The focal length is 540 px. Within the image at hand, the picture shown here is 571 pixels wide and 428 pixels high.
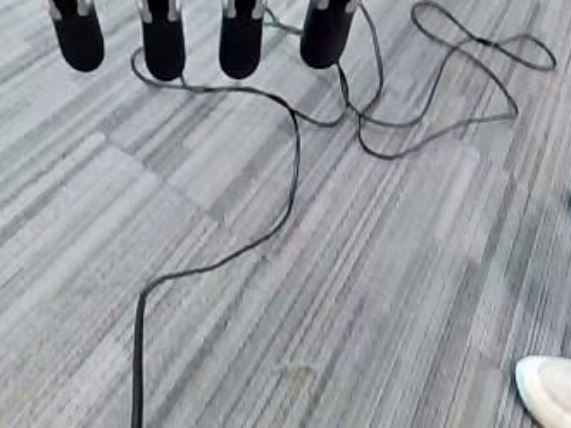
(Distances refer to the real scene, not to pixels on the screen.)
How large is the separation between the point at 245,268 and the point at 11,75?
0.49 metres

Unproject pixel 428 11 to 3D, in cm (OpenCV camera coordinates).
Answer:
(34.7, -49.7, 133.5)

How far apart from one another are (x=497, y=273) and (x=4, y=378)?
77.4 cm

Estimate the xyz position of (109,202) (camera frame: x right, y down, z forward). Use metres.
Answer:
(-0.262, -0.017, 0.781)

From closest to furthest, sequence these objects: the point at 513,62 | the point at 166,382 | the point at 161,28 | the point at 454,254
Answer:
the point at 161,28 < the point at 166,382 < the point at 454,254 < the point at 513,62

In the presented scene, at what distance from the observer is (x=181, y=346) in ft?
2.36

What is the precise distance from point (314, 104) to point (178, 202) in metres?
0.35

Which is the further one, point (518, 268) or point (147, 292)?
point (518, 268)

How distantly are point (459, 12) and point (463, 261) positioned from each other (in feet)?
2.42

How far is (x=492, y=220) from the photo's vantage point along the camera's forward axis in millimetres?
1024

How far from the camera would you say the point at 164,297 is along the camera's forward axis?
0.74m

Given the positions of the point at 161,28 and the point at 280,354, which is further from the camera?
the point at 280,354

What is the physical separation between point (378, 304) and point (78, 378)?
0.45 meters

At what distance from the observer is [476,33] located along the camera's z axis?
1.35 metres

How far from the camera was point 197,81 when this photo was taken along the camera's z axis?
37.29 inches

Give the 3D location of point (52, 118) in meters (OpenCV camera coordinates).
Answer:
(-0.366, -0.151, 0.812)

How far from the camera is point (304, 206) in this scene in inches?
35.32

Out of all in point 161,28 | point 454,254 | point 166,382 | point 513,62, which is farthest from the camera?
point 513,62

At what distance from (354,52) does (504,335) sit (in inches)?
24.29

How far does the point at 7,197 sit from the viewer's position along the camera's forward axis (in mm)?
730

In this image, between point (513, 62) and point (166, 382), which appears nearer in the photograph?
point (166, 382)

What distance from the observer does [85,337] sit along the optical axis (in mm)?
682

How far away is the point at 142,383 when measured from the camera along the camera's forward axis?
679 millimetres
